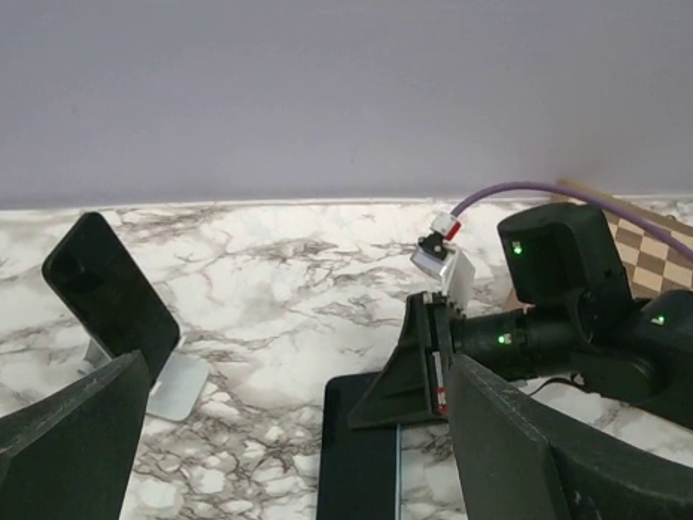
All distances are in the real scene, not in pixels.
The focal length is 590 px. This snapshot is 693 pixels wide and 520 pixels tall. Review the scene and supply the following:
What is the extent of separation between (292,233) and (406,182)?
0.16 metres

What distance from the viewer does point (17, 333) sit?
1.817 feet

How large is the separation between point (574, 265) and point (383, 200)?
0.37m

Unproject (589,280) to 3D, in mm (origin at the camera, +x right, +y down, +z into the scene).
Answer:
(162, 14, 396)

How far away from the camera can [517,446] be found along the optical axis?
0.10m

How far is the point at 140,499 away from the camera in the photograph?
0.46 m

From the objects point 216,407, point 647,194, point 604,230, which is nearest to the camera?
point 604,230

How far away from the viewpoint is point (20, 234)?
0.64 m

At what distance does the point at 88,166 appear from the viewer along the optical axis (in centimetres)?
65.5

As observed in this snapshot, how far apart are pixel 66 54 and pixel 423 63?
14.17 inches

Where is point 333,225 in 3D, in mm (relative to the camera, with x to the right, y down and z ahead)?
(-17, -40, 708)

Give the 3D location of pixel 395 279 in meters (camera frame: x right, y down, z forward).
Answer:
(0.055, 0.022, 0.660)

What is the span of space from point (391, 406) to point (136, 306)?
22.5cm

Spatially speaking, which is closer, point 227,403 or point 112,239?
point 112,239

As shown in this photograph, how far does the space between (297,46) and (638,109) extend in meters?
0.42

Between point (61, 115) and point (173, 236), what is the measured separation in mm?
171

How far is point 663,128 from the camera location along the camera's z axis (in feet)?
2.47

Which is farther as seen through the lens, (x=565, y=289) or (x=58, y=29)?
(x=58, y=29)

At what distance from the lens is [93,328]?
1.402 ft

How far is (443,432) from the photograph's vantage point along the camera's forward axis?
53.5 cm

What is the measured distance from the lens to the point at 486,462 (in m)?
0.11

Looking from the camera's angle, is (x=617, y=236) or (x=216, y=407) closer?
(x=216, y=407)

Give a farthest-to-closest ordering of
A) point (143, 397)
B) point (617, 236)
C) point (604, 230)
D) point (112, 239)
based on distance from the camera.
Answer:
point (617, 236) > point (112, 239) > point (604, 230) > point (143, 397)
